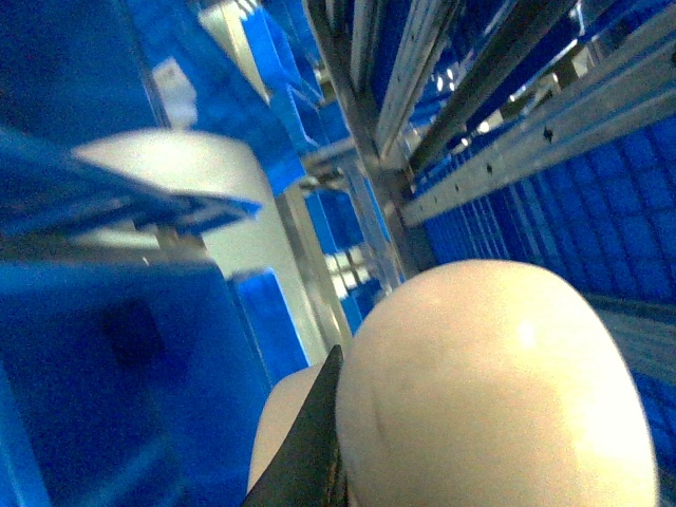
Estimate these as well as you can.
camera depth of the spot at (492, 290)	8 cm
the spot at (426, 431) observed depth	7 cm
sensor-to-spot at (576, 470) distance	7 cm
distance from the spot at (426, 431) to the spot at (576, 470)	2 cm
